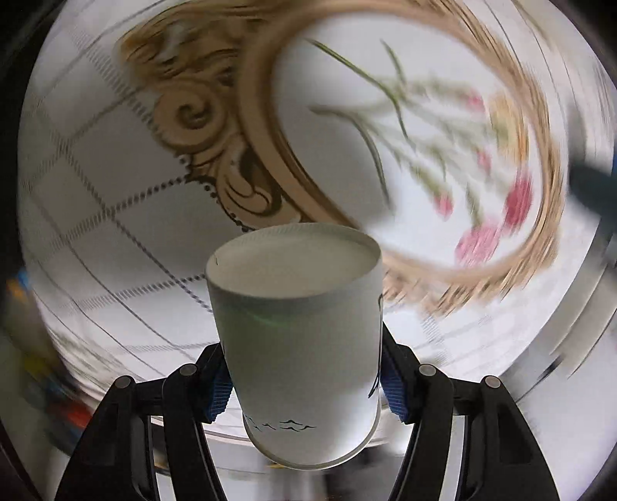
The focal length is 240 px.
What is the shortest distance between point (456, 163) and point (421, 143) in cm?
2.6

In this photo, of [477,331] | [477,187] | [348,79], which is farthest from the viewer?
[477,331]

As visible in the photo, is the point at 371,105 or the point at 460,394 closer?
the point at 460,394

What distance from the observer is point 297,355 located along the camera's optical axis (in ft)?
0.22

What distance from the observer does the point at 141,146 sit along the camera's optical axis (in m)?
0.09

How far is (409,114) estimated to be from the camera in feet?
0.30

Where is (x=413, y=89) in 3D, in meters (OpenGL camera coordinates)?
(0.052, 0.082, -0.083)

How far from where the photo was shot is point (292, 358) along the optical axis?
0.217 ft

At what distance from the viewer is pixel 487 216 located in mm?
124

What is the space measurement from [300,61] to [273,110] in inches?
1.07

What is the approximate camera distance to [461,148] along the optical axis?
0.10 metres

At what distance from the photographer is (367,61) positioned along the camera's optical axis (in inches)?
2.98

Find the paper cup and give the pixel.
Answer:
[297,332]

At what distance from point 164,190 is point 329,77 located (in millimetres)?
99

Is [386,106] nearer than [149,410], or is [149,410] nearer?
[149,410]

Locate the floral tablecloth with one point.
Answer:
(127, 239)

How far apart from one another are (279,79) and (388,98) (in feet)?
0.16

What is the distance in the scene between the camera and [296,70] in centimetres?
7.9

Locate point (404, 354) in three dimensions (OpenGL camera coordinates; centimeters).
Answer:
(4.1, -3.9, -8.7)
